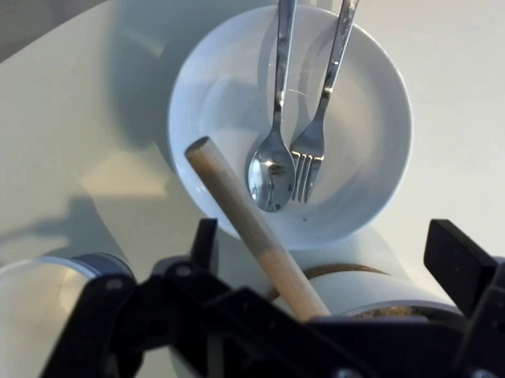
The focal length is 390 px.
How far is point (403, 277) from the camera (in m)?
0.340
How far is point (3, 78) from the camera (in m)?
0.305
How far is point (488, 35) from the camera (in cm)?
34.3
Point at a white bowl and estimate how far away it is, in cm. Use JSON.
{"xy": [366, 126], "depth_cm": 31.3}
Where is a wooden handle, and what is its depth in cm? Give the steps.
Pixel: (252, 231)
Edges: (243, 241), (266, 225)
Span in the image = √((266 − 243)² + (241 − 225)²) = 28 px
Physical span ≈ 1.2 cm
Depth = focal length × physical span / span in the image = 390 × 1.2 / 28 = 16.7 cm
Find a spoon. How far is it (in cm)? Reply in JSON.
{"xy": [271, 180], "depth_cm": 30.7}
